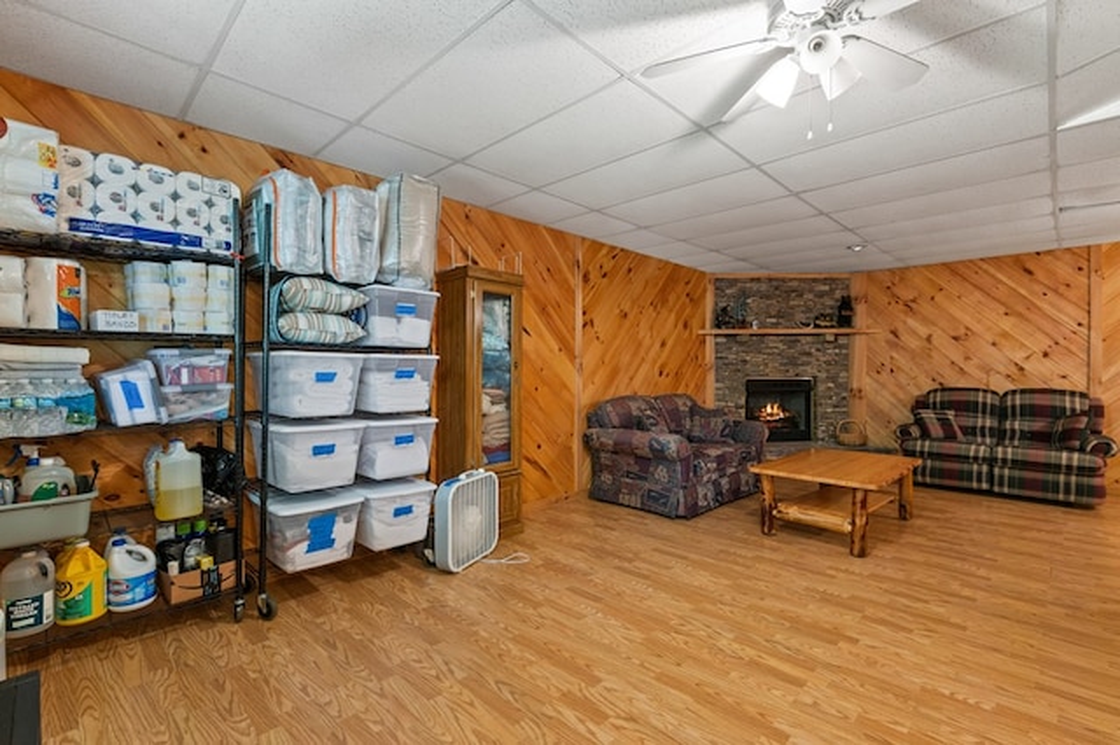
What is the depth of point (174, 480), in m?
2.354
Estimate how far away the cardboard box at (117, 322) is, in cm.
215.2
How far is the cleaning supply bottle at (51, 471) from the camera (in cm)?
204.5
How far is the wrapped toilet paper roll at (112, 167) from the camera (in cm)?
223.8
